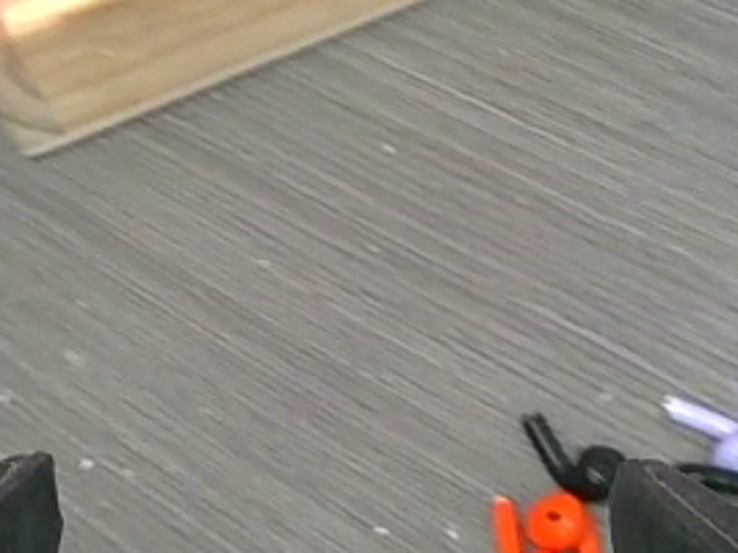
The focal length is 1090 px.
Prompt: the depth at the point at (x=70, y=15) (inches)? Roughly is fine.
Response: 12 inches

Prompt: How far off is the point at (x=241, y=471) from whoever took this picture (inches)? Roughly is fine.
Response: 12 inches

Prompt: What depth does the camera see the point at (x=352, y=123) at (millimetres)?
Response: 345 millimetres

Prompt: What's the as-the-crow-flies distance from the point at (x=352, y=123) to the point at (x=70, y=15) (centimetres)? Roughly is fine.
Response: 9 centimetres

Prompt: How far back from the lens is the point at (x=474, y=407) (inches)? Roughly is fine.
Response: 12 inches

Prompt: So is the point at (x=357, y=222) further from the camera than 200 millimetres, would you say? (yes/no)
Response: yes

